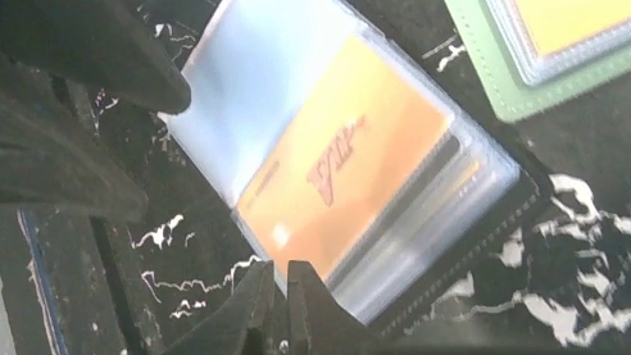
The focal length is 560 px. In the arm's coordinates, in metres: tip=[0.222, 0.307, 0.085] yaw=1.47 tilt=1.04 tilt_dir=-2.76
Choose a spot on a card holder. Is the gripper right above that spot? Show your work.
Card holder: at (367, 182)
Spot straight below the gripper: (370, 255)
Gap right in the image ≈ -0.002 m
Gap up in the image ≈ 0.025 m
Image right, in the arm's axes = (cos(yaw), sin(yaw)) = (cos(1.47), sin(1.47)) = (0.101, 0.995)
Image up, in the arm's axes = (-sin(yaw), cos(yaw)) = (-0.995, 0.101)
Move = gap right × image right + gap up × image up = -0.002 × (0.101, 0.995) + 0.025 × (-0.995, 0.101) = (-0.025, 0.001) m
Target = tip + move = (0.222, 0.307) + (-0.025, 0.001) = (0.197, 0.308) m
Distance to move = √((-0.025)² + 0.001²) = 0.025 m
Lined up (within 0.02 m)? 0.025 ≥ 0.02, so no
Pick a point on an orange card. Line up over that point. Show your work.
Orange card: at (367, 130)
Spot straight below the gripper: (370, 255)
Gap right in the image ≈ -0.001 m
Gap up in the image ≈ 0.043 m
Image right, in the arm's axes = (cos(yaw), sin(yaw)) = (cos(1.47), sin(1.47)) = (0.101, 0.995)
Image up, in the arm's axes = (-sin(yaw), cos(yaw)) = (-0.995, 0.101)
Move = gap right × image right + gap up × image up = -0.001 × (0.101, 0.995) + 0.043 × (-0.995, 0.101) = (-0.043, 0.003) m
Target = tip + move = (0.222, 0.307) + (-0.043, 0.003) = (0.179, 0.310) m
Distance to move = √((-0.043)² + 0.003²) = 0.043 m
Lined up to begin with (within 0.02 m)? 0.043 ≥ 0.02, so no
